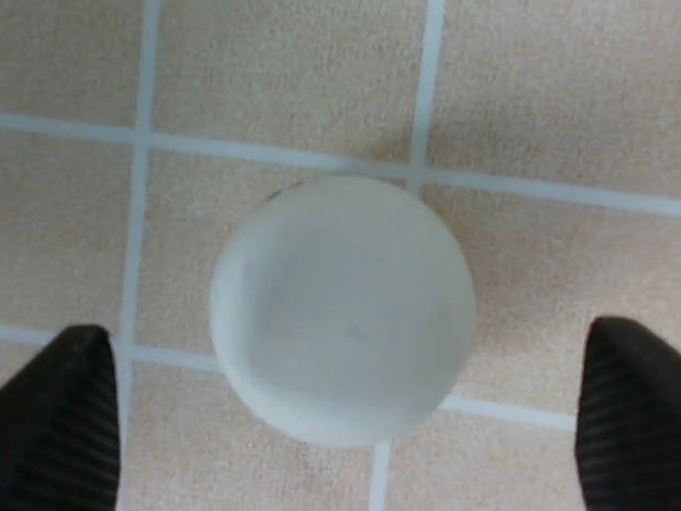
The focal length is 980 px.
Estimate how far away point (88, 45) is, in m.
0.16
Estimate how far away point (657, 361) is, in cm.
10.0
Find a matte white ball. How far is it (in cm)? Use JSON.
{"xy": [345, 301], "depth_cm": 12.6}
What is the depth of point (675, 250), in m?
0.16
